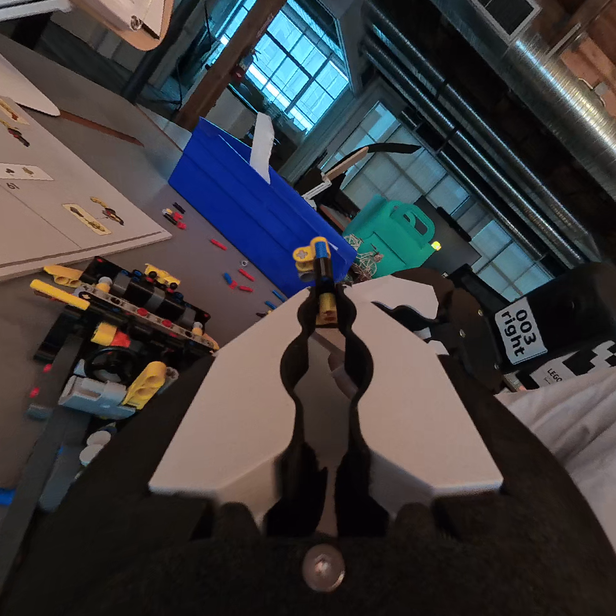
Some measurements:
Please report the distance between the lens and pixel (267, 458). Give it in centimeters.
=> approximately 6.8 cm
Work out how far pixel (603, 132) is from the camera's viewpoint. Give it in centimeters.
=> approximately 289.1 cm
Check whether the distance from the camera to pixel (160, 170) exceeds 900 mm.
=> no
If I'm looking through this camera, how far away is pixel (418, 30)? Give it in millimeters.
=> approximately 4815 mm
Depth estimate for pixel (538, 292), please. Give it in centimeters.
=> approximately 21.8 cm
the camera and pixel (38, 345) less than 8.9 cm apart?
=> no
